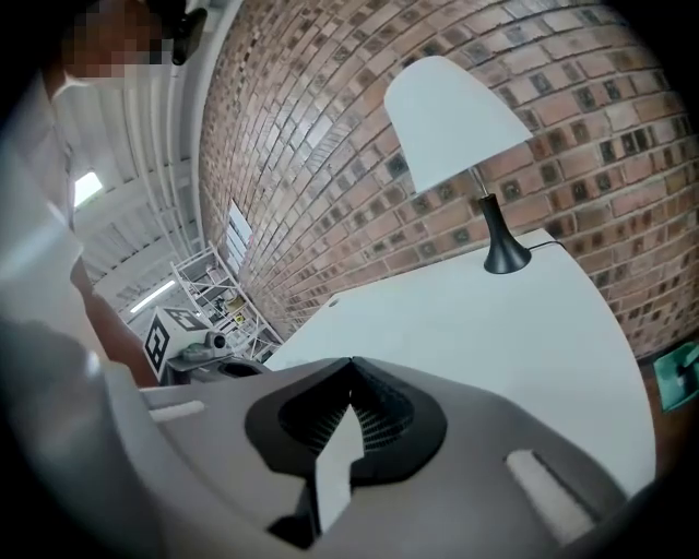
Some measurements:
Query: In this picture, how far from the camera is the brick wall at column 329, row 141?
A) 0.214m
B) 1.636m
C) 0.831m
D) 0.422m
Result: D
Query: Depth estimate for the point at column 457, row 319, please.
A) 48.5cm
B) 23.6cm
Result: B
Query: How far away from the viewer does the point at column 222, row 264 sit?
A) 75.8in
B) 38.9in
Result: A
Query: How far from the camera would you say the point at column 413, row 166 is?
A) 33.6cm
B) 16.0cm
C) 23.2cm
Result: C
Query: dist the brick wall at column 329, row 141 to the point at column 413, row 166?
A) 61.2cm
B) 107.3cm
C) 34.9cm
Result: C
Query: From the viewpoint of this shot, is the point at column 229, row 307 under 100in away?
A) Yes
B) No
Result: A
